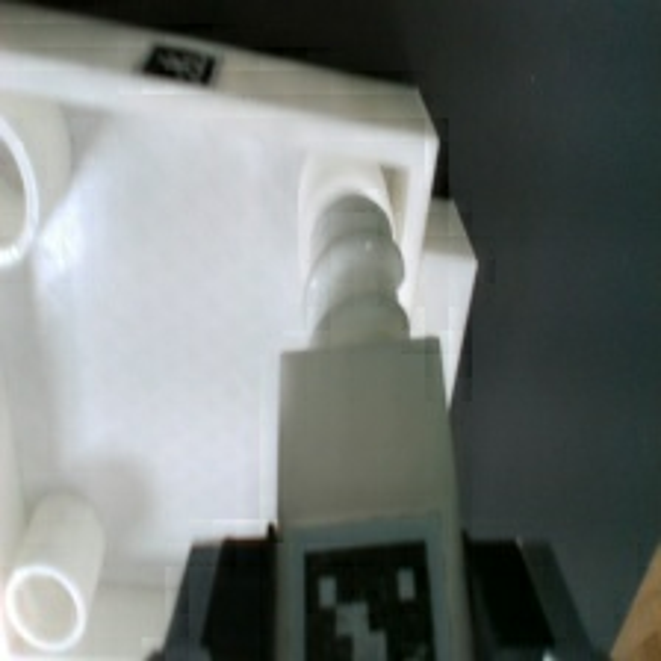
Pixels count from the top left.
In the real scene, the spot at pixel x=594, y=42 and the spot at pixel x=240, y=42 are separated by 5 in, point to point.
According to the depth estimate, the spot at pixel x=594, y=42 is 7 in from the camera.
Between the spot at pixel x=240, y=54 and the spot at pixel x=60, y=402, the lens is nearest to the spot at pixel x=240, y=54.
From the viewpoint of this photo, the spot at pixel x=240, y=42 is 6 in away.
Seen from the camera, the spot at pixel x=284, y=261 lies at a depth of 7 in.
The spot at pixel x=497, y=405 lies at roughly 9 in from the camera.
